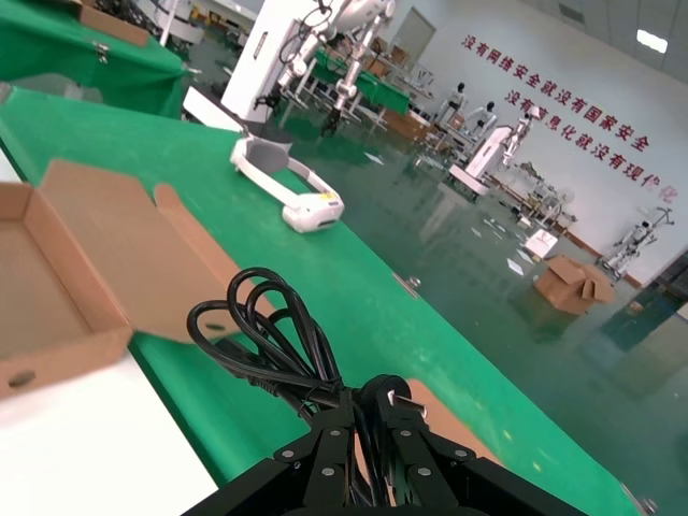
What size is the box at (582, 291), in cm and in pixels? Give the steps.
Real size ≈ 50.8 cm
Edges: (546, 272), (604, 302)
Apparent size = sqrt((604 - 546)^2 + (302 - 272)^2) = 65 px
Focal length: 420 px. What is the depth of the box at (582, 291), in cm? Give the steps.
Depth = focal length * real size / apparent size = 420 * 50.8 / 65 = 328.2 cm
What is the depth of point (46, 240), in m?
0.475
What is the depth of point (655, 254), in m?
5.921
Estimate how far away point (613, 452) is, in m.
2.319
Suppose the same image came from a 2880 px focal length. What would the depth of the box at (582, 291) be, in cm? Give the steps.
Depth = focal length * real size / apparent size = 2880 * 50.8 / 65 = 2250.8 cm
